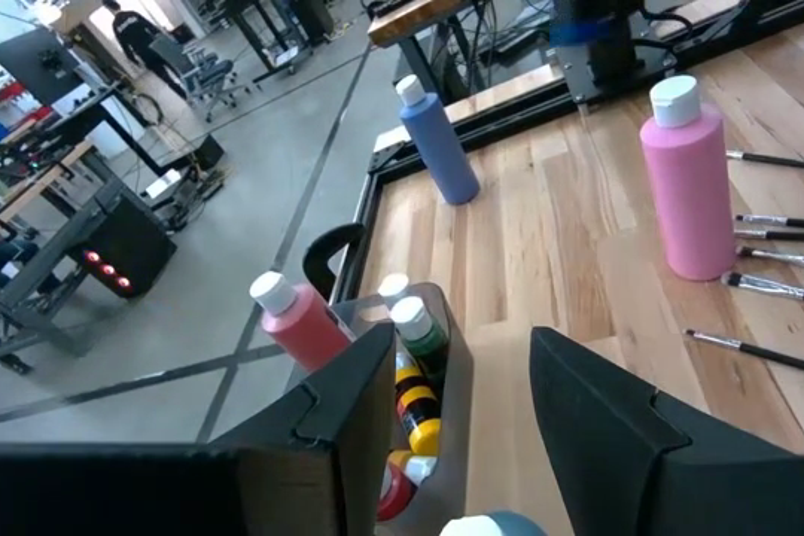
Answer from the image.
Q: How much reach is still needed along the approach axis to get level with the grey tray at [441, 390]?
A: around 9.5 inches
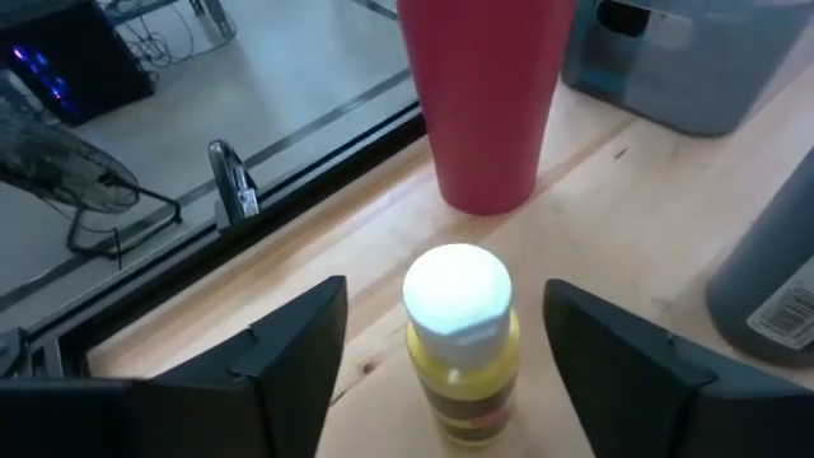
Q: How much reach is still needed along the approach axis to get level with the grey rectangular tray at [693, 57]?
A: around 5.7 inches
